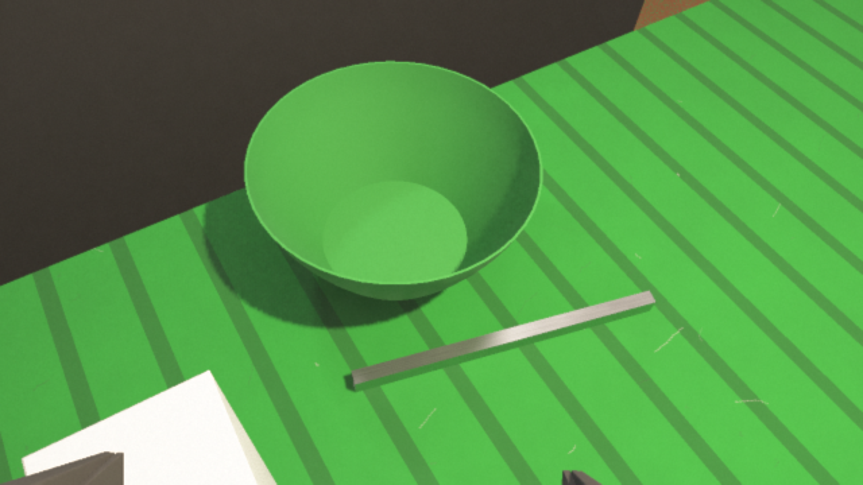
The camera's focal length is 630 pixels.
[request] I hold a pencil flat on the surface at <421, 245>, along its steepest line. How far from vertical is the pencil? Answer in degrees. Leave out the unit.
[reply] 90
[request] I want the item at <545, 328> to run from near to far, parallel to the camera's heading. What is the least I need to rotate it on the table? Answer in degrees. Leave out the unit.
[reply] 68
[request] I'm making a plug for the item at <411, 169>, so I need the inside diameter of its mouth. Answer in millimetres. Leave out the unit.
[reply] 171
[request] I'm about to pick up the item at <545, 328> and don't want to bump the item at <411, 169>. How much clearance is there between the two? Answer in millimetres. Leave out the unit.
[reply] 32
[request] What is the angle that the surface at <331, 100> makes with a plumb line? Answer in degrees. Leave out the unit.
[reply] 21
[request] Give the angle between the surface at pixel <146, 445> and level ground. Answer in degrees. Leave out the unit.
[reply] 0
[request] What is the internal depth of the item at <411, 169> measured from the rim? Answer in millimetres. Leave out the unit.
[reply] 79
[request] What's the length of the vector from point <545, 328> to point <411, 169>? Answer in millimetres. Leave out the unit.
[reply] 152
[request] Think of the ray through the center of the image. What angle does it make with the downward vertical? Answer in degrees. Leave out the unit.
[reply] 35
